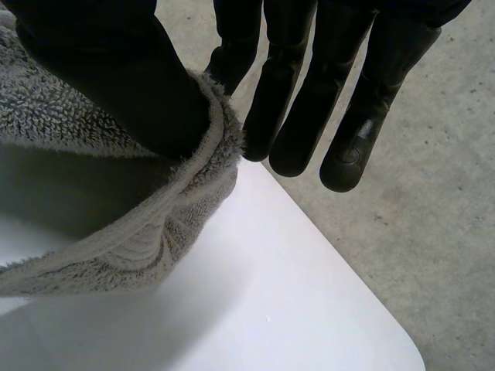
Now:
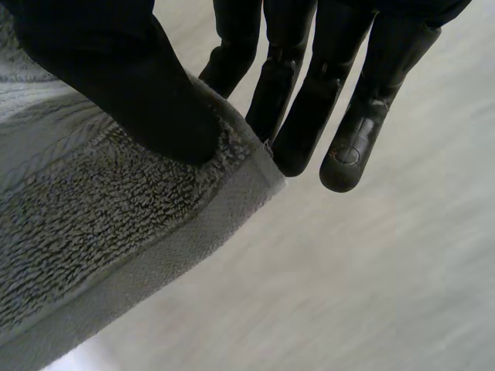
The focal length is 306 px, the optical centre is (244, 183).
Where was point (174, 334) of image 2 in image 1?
[387, 230]
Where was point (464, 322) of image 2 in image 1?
out of view
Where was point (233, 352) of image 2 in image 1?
[452, 246]
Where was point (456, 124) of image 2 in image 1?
out of view
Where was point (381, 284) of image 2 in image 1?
out of view
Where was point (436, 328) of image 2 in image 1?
out of view
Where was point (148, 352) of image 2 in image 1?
[362, 247]
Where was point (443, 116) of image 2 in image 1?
out of view
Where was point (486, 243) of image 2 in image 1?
out of view
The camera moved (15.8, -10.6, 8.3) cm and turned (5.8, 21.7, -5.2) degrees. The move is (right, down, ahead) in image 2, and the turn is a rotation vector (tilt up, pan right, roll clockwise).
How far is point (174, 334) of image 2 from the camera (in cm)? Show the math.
Same point in image 1: (387, 230)
Lens distortion: small
Without the rotation = (387, 230) rotated by (-5.8, -21.7, 5.2) degrees = (258, 264)
Shift in x = 258 − 174 = 84 px
Pixels from centre = 258 − 244 = 14 px
Depth = (focal length × move right − pixels from centre × move ahead) ÷ shift = (306 × 15.8 − 14 × 8.3) ÷ 84 = (4834.8 − 116.2) ÷ 84 = 4718.6 ÷ 84 = 56.2 cm
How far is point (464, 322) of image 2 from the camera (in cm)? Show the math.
Same point in image 1: out of view, so can't triangulate
Depth ≈ 53.6 cm
